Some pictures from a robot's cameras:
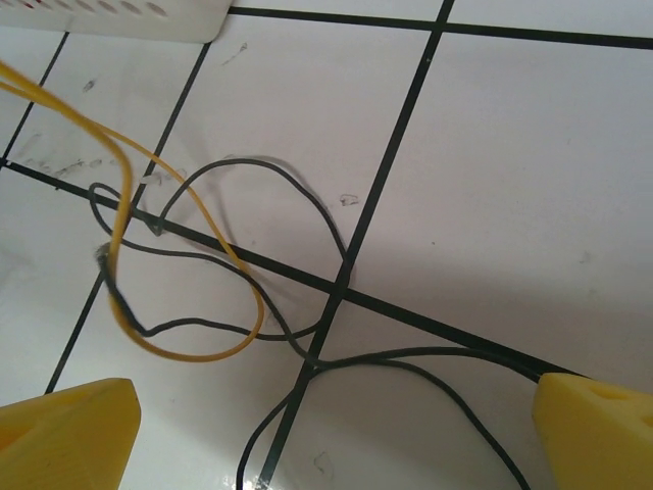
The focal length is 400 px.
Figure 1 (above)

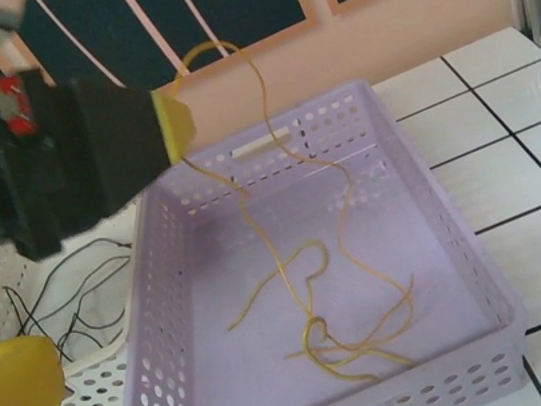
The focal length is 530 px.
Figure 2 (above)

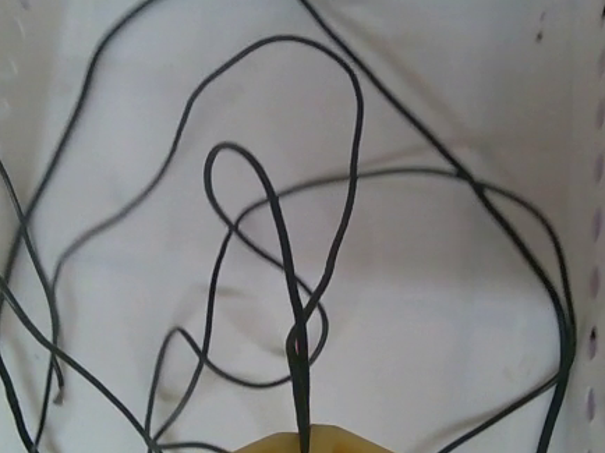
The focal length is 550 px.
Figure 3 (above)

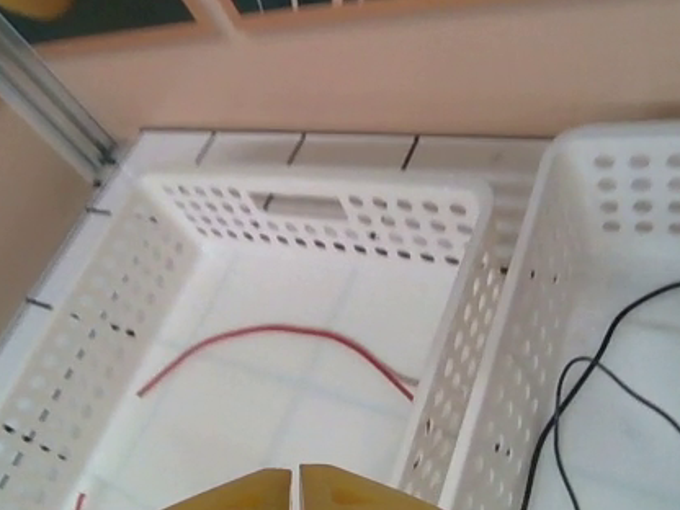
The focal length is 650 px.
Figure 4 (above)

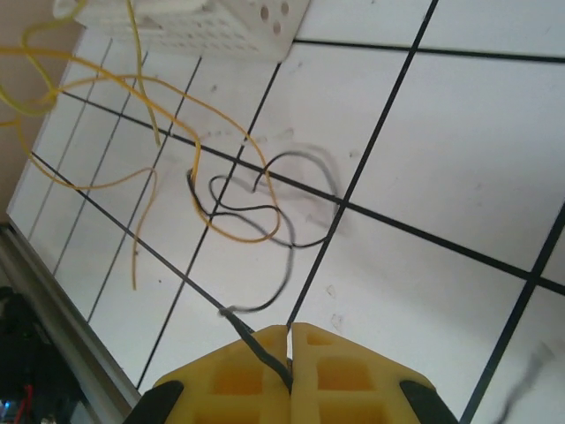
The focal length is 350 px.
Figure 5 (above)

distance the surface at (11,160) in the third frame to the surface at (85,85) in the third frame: 1.5in
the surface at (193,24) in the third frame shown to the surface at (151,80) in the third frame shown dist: 1.0in
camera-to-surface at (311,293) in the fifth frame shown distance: 8.2in
